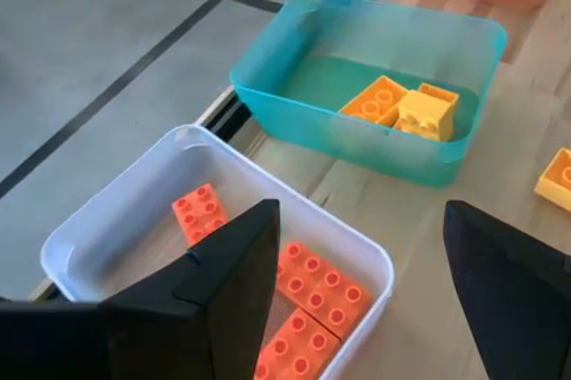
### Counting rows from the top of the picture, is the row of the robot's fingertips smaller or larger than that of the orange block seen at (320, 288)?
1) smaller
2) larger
1

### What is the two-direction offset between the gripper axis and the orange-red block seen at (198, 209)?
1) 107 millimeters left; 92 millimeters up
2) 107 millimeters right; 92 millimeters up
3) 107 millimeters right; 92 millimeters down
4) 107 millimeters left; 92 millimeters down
4

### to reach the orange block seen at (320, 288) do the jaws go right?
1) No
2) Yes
1

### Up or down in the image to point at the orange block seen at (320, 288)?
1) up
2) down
2

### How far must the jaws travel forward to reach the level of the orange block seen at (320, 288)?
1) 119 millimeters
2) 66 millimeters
1

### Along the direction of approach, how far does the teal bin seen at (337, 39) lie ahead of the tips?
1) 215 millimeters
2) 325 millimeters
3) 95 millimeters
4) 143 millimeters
2

